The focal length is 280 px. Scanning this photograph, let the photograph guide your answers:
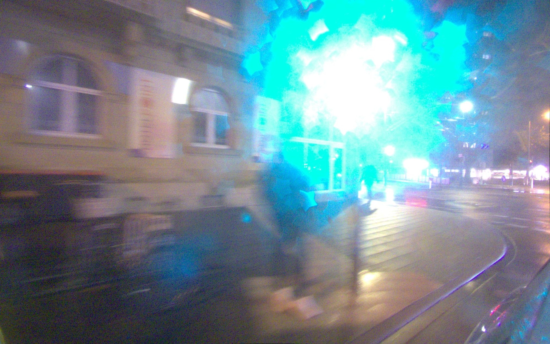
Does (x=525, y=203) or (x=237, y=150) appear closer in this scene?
(x=237, y=150)

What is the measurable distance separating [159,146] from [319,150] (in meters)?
11.0

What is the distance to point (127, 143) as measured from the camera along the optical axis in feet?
23.5

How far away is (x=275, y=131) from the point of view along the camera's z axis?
33.5ft

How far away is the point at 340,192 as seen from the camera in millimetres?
13042

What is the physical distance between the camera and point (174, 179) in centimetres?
793

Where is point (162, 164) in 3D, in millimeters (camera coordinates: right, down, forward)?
(-2951, -104, 7742)

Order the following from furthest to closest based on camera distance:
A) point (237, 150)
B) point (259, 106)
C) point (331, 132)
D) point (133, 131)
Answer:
point (331, 132), point (259, 106), point (237, 150), point (133, 131)

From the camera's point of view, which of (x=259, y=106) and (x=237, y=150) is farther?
(x=259, y=106)

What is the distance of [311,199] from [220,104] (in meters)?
5.10

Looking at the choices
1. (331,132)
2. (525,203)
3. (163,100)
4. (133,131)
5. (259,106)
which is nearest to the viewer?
(133,131)

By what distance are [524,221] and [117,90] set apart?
40.5 feet

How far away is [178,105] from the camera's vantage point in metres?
7.99

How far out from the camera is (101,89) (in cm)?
698

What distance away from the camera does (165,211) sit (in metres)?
7.62

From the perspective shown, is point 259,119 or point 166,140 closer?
point 166,140

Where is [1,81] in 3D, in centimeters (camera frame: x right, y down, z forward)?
(-542, -168, 571)

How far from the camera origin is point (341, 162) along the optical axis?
13.5 meters

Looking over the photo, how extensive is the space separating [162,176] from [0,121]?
134 inches

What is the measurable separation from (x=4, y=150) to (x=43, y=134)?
763 mm

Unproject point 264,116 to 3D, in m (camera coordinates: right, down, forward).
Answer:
(-0.25, -1.74, 9.91)

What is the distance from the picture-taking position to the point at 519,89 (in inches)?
1953

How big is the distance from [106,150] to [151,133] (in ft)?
3.76
